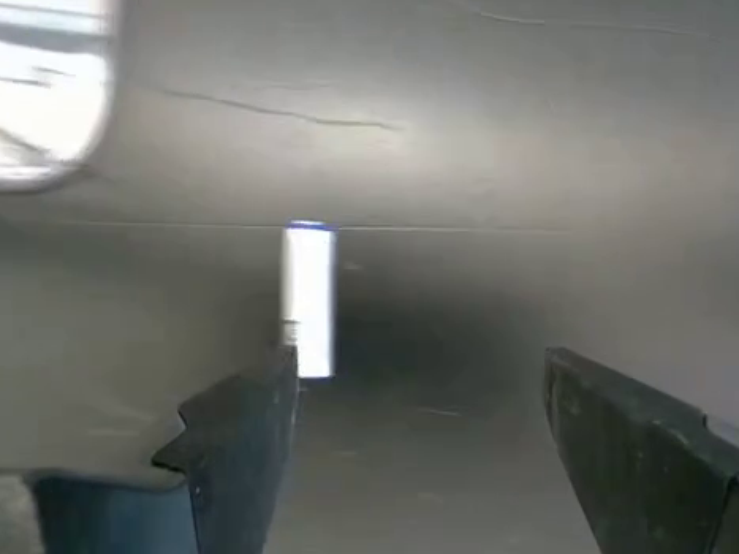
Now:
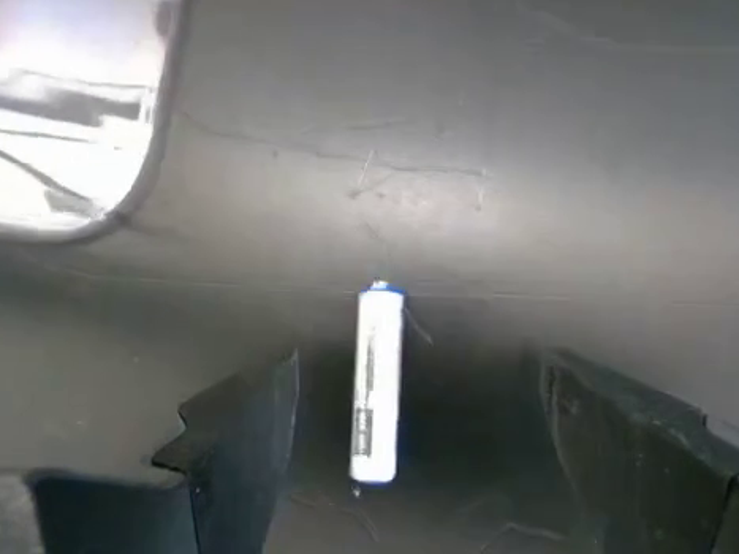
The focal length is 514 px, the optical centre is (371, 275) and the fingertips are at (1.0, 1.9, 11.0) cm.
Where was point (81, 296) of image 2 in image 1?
[43, 240]
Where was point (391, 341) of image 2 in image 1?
[319, 267]
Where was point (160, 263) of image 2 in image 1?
[118, 207]
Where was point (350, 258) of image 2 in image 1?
[285, 200]
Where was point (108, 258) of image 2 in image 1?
[67, 204]
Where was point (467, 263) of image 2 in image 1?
[384, 202]
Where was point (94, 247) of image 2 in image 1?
[56, 194]
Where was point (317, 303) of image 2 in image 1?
[254, 238]
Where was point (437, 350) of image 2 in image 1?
[360, 274]
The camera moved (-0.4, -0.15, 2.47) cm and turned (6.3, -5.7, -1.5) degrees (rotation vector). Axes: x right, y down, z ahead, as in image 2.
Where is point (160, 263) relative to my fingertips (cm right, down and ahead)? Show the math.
In image 1: (118, 207)
Lens distortion: small
Corrected for the turn = (118, 207) rotated by (-6.3, 5.7, 1.5) degrees = (182, 260)
Parallax in x = 182 - 160 = 22 px
Pixels from centre = 182 - 371 = -189 px
Depth = (focal length * move right - pixels from centre * move ahead) / parallax = (514 * (-0.4) - (-189) * 2.47) / 22 = (-205.6 - (-466.83)) / 22 = 261.23 / 22 = 11.9 cm
Right of the camera = (x - centre x) * depth / focal length = (160 - 371) * 11.9 / 514 = -4.9 cm
Down from the camera = (y - centre y) * depth / focal length = (263 - 275) * 11.9 / 514 = -0.3 cm
From the fingertips = (right, down, depth) - fingertips = (-4.9, -0.3, 11.9) - (1.0, 1.9, 11.0) = (-5.9, -2.2, 0.9) cm
Would the fingertips close on that exact spot? no
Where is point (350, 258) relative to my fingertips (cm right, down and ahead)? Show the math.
In image 1: (285, 200)
Lens distortion: small
Corrected for the turn = (285, 200) rotated by (-6.3, 5.7, 1.5) degrees = (339, 256)
Parallax in x = 339 - 350 = -11 px
Pixels from centre = 339 - 371 = -32 px
Depth = (focal length * move right - pixels from centre * move ahead) / parallax = (514 * (-0.4) - (-32) * 2.47) / (-11) = (-205.6 - (-79.04)) / (-11) = -126.56 / (-11) = 11.5 cm
Right of the camera = (x - centre x) * depth / focal length = (350 - 371) * 11.5 / 514 = -0.5 cm
Down from the camera = (y - centre y) * depth / focal length = (258 - 275) * 11.5 / 514 = -0.4 cm
From the fingertips = (right, down, depth) - fingertips = (-0.5, -0.4, 11.5) - (1.0, 1.9, 11.0) = (-1.5, -2.3, 0.5) cm
Would the fingertips close on that exact spot? no
